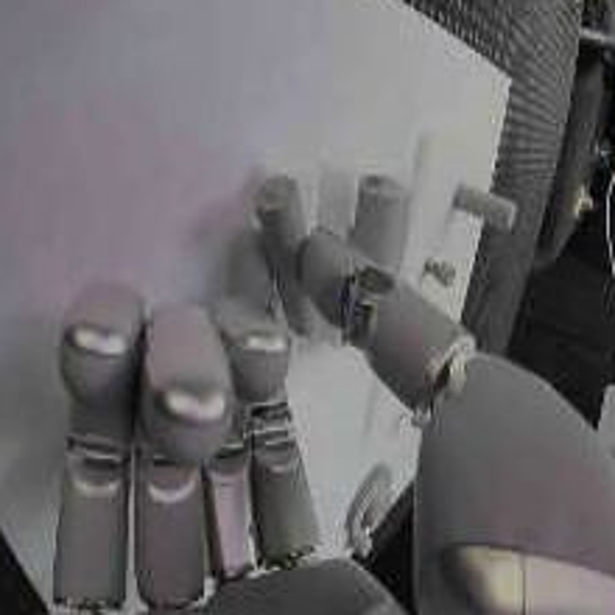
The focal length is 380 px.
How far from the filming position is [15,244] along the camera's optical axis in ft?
0.27

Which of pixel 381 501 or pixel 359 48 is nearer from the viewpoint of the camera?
pixel 359 48

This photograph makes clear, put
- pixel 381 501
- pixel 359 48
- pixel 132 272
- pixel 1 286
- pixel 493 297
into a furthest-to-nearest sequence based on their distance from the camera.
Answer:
pixel 493 297
pixel 381 501
pixel 359 48
pixel 132 272
pixel 1 286

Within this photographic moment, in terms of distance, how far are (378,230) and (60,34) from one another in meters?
0.12

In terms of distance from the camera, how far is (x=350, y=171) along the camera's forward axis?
167mm

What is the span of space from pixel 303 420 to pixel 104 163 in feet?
0.46

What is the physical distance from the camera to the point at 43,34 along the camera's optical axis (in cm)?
7.1

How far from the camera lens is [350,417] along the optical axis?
236mm

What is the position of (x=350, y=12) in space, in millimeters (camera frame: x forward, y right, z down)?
(139, 17, -99)

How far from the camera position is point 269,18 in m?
0.12

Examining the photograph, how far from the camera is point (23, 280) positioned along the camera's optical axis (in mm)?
86

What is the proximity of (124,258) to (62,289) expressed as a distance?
0.066ft

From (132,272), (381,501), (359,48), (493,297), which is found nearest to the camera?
(132,272)

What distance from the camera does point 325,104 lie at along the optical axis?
0.15 metres

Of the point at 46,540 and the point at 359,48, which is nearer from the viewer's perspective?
the point at 46,540

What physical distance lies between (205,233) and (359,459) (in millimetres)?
200

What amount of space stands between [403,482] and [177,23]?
1.330 feet

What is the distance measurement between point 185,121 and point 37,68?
0.05 metres

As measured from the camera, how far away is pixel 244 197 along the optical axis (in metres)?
0.13

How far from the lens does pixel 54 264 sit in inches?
3.58

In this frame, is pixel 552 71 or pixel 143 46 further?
pixel 552 71

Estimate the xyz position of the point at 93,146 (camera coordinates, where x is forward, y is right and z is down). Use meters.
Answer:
(0.090, -0.058, -0.036)

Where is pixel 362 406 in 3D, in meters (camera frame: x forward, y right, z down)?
(0.246, 0.037, 0.053)
